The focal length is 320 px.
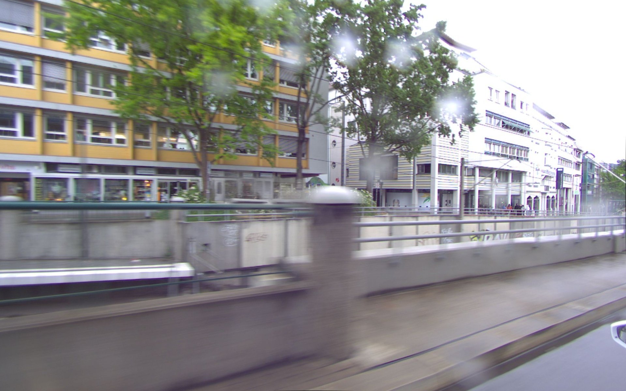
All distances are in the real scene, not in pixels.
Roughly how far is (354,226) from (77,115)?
2678cm

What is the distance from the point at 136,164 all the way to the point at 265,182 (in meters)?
12.5

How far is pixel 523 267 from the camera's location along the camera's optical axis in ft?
21.1

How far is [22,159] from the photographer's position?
20998 mm

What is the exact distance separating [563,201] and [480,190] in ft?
154

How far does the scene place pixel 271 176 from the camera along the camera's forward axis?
30692 millimetres

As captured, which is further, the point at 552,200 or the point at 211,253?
the point at 552,200

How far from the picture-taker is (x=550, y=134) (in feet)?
200

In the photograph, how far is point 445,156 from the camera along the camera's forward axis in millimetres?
38585

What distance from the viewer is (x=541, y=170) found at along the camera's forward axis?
2155 inches

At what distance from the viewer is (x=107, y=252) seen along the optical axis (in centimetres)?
1104

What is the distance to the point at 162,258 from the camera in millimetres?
11533

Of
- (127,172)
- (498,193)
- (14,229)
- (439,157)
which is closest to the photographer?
(14,229)

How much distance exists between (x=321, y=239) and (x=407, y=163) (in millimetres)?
38268

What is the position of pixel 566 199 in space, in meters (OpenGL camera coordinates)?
(58.91, -0.37, -75.20)

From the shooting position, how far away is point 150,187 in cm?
2541

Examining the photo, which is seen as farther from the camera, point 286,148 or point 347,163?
point 347,163

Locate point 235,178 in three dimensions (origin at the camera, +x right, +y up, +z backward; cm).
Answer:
(-711, 168, -2871)

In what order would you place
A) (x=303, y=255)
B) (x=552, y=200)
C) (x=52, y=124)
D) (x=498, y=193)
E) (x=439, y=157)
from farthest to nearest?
(x=552, y=200)
(x=498, y=193)
(x=439, y=157)
(x=52, y=124)
(x=303, y=255)

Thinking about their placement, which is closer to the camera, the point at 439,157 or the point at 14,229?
the point at 14,229

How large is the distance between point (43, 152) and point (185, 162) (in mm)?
8844

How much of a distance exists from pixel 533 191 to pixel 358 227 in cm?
6311

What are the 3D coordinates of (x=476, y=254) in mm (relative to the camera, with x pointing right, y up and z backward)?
(2838, -968, -5667)
